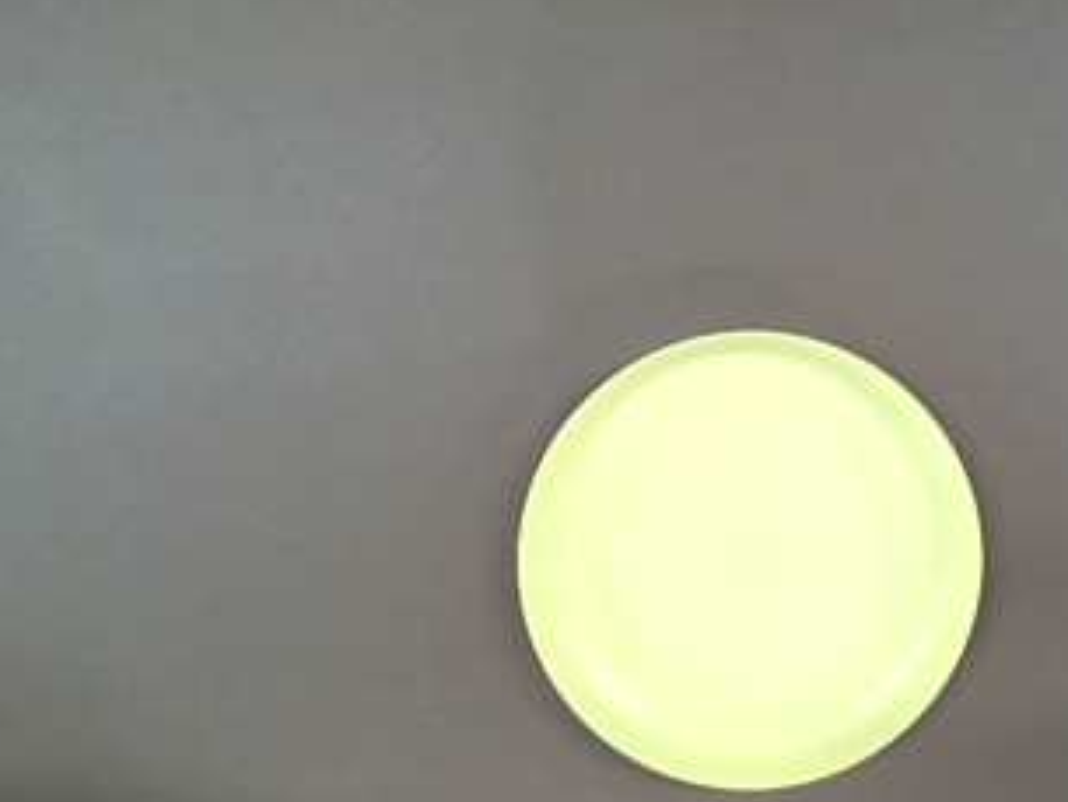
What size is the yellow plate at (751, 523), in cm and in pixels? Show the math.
Actual size ≈ 18.5 cm
Edges: (519, 562), (982, 562)
Size in the image = 982 − 519 = 463 px
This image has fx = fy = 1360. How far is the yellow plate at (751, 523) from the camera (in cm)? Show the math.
Depth = focal length × actual size / size in the image = 1360 × 18.5 / 463 = 54.3 cm
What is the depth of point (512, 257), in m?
0.54
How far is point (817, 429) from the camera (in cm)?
54.1
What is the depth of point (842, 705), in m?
0.56
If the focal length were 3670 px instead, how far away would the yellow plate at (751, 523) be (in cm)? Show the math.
Depth = focal length × actual size / size in the image = 3670 × 18.5 / 463 = 146.6 cm
